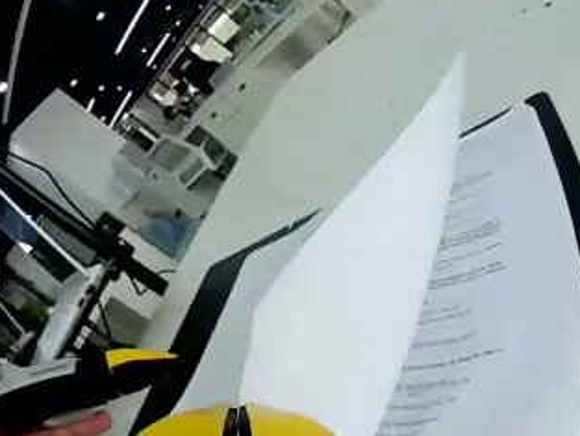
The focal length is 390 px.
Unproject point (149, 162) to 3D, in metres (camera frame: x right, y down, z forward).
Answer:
(-1.316, -0.539, 3.514)

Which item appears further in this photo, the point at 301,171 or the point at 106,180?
the point at 106,180

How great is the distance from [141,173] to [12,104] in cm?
208.1

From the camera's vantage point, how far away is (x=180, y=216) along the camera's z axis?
419.9cm

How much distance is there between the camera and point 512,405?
13.3 cm

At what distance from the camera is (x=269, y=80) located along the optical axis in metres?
2.63

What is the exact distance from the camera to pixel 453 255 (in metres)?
0.23

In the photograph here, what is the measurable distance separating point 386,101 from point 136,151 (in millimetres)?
3735

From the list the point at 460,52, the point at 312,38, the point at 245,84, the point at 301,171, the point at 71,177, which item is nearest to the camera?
the point at 460,52

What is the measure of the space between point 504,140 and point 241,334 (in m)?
0.29

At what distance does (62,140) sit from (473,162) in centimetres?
482.5

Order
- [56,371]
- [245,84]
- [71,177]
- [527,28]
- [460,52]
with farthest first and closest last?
[71,177], [245,84], [460,52], [527,28], [56,371]

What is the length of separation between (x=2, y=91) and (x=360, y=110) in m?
4.38

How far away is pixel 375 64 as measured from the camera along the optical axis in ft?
1.96

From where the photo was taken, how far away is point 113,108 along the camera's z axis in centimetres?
528.3

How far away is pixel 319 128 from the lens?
0.61 meters

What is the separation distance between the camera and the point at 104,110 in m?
5.25

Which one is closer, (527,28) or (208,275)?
(527,28)

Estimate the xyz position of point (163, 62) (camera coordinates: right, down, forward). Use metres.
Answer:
(-1.794, -2.342, 5.286)

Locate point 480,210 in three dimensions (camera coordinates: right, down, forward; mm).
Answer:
(122, -6, 230)

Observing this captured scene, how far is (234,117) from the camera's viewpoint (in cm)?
283.1

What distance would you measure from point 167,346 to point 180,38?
5.74 meters

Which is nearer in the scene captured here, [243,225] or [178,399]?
[178,399]
